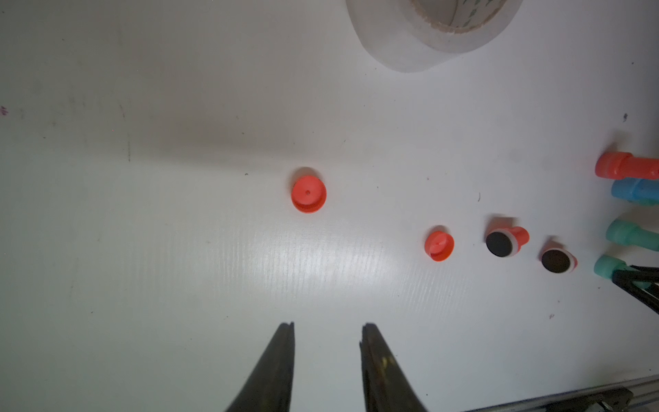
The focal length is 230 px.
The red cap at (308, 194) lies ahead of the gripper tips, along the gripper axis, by 4 inches.
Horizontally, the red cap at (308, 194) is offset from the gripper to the left.
